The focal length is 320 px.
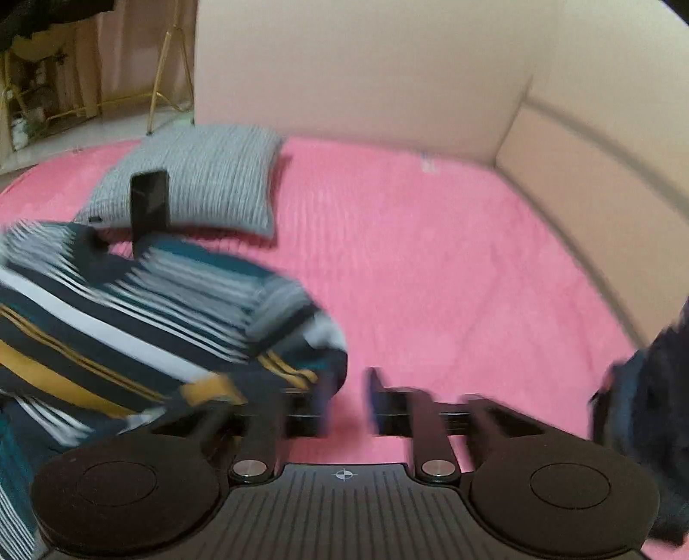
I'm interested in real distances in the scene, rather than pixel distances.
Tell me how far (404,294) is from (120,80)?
1985mm

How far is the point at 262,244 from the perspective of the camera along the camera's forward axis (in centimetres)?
57.5

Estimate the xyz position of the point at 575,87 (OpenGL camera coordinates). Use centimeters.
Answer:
(76.8, 69.3, -65.4)

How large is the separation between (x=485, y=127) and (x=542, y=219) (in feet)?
1.223

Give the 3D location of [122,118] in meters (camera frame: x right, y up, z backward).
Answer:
(-1.294, 1.083, -1.350)

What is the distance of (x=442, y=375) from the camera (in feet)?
1.483

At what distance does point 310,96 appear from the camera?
858 millimetres

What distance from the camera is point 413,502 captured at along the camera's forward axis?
49mm

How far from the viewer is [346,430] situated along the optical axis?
365mm

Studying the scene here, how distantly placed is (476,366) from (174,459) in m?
0.491

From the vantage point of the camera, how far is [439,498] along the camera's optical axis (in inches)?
1.90

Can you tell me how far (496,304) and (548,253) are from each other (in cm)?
38.1

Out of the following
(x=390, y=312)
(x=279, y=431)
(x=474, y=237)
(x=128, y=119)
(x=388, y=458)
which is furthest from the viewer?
(x=128, y=119)

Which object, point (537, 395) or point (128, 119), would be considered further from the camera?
point (128, 119)

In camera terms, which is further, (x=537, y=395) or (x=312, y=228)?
(x=312, y=228)

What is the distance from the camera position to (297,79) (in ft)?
2.677

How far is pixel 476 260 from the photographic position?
0.669m

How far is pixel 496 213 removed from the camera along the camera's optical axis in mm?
878

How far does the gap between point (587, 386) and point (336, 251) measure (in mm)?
568

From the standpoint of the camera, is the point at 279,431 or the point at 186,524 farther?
the point at 279,431

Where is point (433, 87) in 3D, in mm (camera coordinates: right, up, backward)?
(296, 672, -820)

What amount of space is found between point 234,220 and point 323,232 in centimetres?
20.6

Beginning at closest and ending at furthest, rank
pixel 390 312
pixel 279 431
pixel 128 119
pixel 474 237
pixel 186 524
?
pixel 186 524
pixel 279 431
pixel 390 312
pixel 474 237
pixel 128 119
